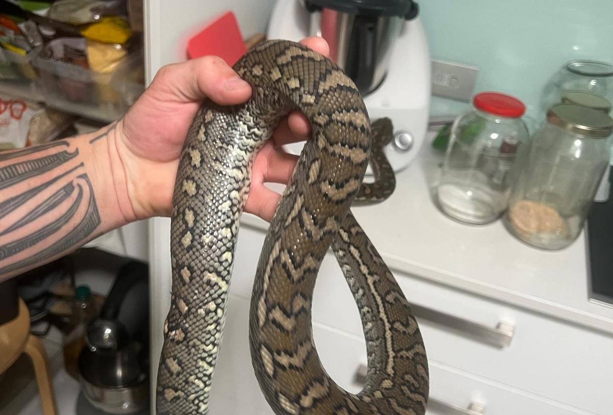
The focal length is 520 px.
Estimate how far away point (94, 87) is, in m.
1.315
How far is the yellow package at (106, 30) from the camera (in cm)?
126.5
